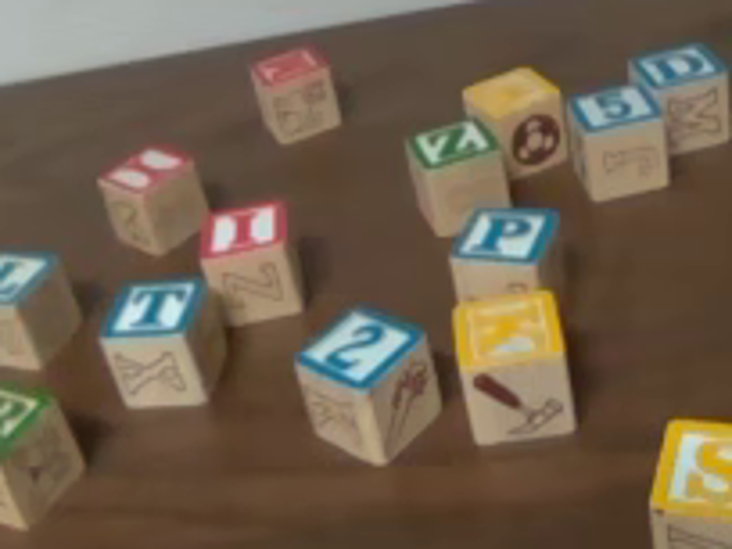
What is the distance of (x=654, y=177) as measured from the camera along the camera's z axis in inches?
17.05

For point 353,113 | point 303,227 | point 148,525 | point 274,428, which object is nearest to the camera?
point 148,525

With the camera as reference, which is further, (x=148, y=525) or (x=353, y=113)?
(x=353, y=113)

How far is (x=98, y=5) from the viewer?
24.38 inches

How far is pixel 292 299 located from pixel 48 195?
17.4cm

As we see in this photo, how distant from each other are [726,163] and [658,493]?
0.199m

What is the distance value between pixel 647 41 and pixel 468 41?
8.9 centimetres

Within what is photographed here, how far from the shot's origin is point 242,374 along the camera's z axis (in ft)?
1.302

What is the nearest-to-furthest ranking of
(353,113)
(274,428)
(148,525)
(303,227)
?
(148,525), (274,428), (303,227), (353,113)

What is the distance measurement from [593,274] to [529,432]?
0.267 feet

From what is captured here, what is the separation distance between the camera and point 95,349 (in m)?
0.425

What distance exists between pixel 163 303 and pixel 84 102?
0.847 feet

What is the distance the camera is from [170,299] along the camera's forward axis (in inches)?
15.11

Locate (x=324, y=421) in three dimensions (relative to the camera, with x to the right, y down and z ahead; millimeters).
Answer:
(-13, 44, 355)

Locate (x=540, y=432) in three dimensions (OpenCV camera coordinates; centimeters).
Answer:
(5.0, 4.5, 34.3)

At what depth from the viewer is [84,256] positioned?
1.573 ft

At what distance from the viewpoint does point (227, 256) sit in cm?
40.2

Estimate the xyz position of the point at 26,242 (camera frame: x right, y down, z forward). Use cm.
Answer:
(-14.6, -1.4, 50.0)

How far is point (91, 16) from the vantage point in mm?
624

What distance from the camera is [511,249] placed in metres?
0.370

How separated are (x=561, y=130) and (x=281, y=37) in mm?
231

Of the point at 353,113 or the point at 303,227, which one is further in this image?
the point at 353,113
